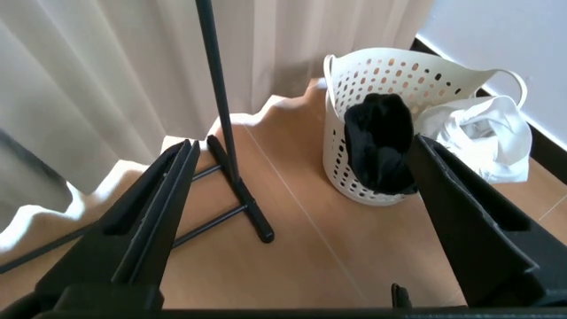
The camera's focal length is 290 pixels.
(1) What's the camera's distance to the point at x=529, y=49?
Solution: 91.0 cm
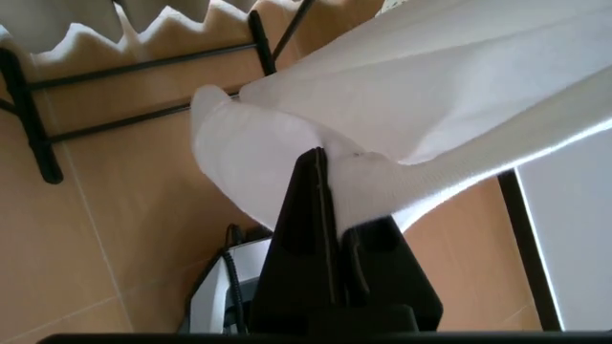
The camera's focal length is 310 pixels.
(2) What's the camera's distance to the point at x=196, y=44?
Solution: 108.5 cm
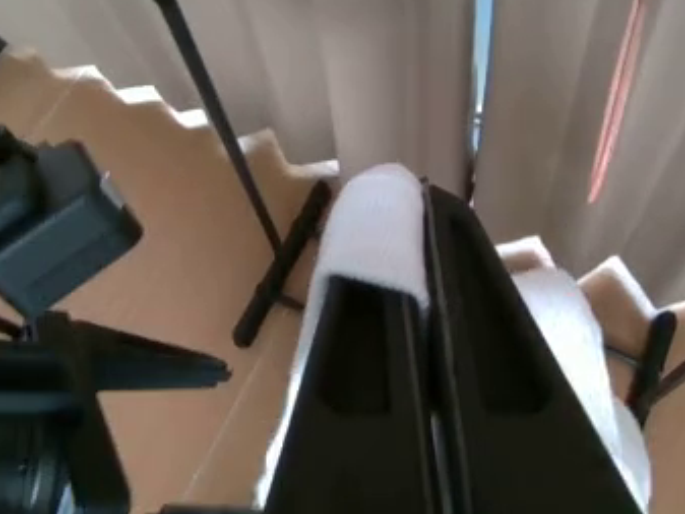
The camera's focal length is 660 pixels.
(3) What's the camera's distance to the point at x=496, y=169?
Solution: 104.6 cm
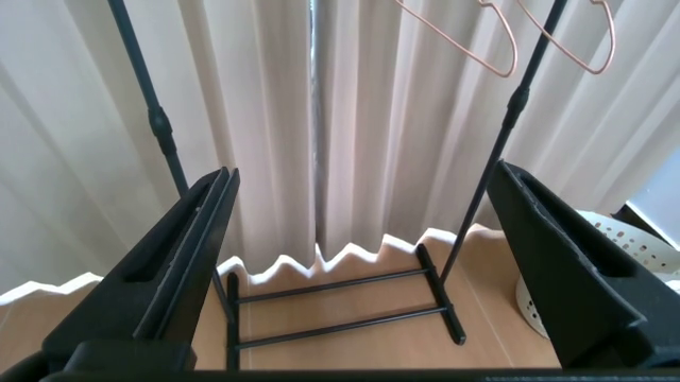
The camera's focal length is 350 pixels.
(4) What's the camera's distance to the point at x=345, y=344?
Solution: 116.3 cm
